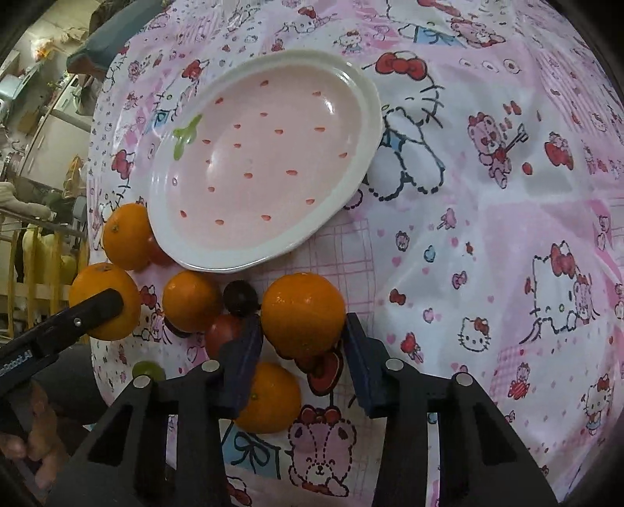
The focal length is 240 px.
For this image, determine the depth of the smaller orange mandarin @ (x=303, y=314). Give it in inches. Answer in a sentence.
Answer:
The smaller orange mandarin @ (x=303, y=314) sits 4.0 in from the camera.
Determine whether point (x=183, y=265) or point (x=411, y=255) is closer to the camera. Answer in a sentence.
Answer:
Comparing point (x=183, y=265) and point (x=411, y=255), the smaller distance from the camera belongs to point (x=411, y=255).
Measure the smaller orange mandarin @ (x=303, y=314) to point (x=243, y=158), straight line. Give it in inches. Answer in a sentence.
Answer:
As the crow flies, the smaller orange mandarin @ (x=303, y=314) to point (x=243, y=158) is 5.5 in.
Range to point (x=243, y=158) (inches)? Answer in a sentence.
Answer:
Along the camera's viewing axis, point (x=243, y=158) is 7.0 in out.
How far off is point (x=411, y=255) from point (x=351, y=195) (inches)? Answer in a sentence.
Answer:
The segment joining point (x=351, y=195) and point (x=411, y=255) has a length of 1.7 in.
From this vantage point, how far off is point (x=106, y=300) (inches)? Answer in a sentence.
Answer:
From the viewpoint of this photo, point (x=106, y=300) is 4.5 in away.
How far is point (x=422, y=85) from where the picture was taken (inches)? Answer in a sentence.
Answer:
The camera sees point (x=422, y=85) at a depth of 4.7 in.
